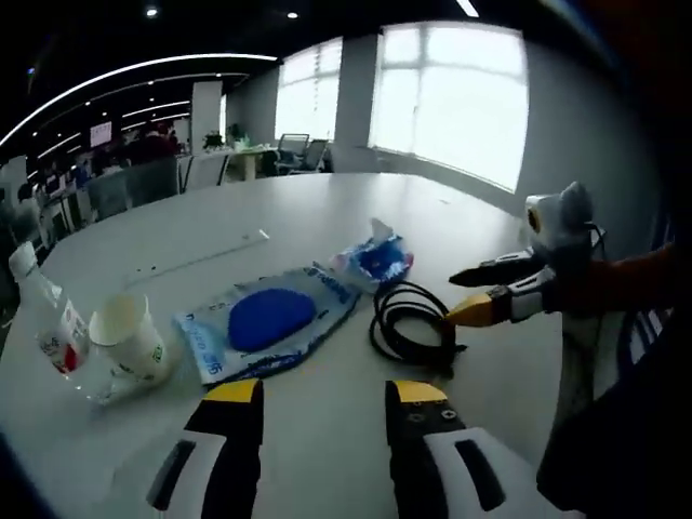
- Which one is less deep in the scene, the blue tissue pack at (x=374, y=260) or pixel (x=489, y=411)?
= pixel (x=489, y=411)
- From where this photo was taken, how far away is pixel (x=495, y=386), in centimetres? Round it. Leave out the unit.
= 19
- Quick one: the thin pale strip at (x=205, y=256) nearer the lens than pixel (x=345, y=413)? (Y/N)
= N
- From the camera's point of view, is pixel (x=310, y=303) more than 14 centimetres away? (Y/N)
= Y
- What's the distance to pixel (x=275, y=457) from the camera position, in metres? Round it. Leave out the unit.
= 0.14
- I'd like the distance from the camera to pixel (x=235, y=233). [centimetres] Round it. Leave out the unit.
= 43
